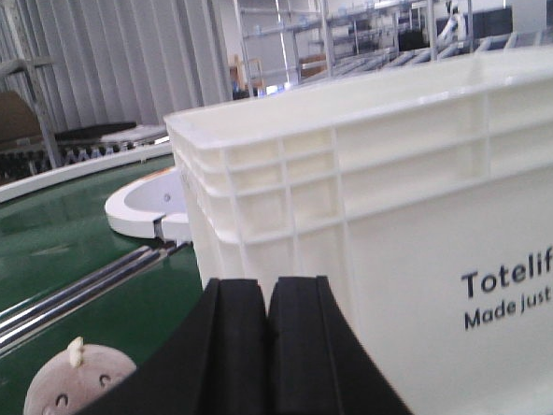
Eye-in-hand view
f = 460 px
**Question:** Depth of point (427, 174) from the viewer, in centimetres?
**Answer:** 25.6cm

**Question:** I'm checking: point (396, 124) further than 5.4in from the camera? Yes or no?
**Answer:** yes

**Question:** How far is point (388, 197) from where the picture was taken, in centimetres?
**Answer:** 25.3cm

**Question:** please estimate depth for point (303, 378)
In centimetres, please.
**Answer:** 8.3cm

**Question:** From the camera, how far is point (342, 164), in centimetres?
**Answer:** 23.8cm

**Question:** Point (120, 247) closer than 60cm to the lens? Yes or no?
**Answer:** no

